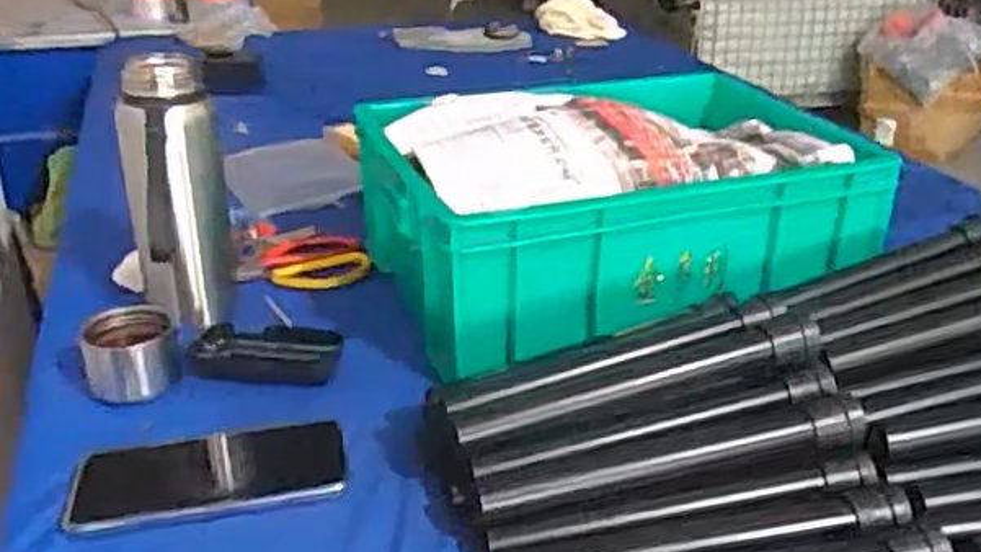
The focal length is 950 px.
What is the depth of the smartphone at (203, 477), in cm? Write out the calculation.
Edge pixels: (66, 499), (345, 455)
Physical span across the line of sight ≈ 18.2 cm
Apparent span = √((345 − 66)² + (499 − 455)²) = 282 px
Depth = focal length × physical span ÷ apparent span = 950 × 18.2 ÷ 282 = 61.3 cm
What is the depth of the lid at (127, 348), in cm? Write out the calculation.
Edge pixels: (127, 306), (127, 405)
Physical span across the line of sight ≈ 7.2 cm
Apparent span = 405 − 306 = 99 px
Depth = focal length × physical span ÷ apparent span = 950 × 7.2 ÷ 99 = 69.1 cm
